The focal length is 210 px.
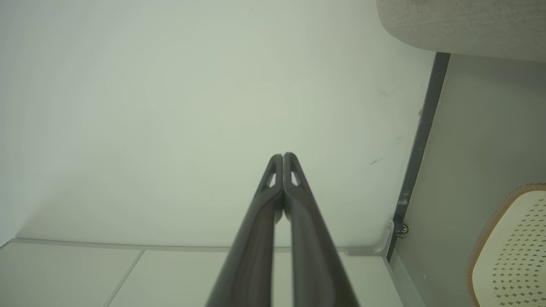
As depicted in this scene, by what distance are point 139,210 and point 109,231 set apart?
0.266 metres

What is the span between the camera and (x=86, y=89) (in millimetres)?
728

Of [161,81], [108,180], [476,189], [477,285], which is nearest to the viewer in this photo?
[477,285]

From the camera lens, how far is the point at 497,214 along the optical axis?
351 mm

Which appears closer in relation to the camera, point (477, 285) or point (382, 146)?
point (477, 285)

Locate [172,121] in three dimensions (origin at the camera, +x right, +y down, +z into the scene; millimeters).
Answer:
(-371, -115, 777)

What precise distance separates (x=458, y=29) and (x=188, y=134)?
0.781 m

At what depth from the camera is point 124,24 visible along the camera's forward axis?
2.068 feet

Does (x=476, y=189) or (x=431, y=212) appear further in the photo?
(x=431, y=212)

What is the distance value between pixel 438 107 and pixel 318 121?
406 mm

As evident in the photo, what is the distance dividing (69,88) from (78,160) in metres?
0.314

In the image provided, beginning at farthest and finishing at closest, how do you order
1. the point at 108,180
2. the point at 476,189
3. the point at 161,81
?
the point at 108,180 > the point at 161,81 > the point at 476,189

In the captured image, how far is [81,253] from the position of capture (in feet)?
3.408

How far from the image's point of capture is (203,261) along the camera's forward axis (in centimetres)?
101.3

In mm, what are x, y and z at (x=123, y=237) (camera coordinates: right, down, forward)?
(-778, 443, 1083)

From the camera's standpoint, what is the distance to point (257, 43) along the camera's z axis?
65.1cm

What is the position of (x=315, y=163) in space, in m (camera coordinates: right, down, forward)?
(0.172, 0.045, 0.845)

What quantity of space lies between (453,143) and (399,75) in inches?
10.69

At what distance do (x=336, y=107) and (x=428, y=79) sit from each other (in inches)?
12.14

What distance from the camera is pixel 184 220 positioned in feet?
3.311

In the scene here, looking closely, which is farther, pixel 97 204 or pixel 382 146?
pixel 97 204

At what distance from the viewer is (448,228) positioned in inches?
26.66

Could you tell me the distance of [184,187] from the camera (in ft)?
3.004
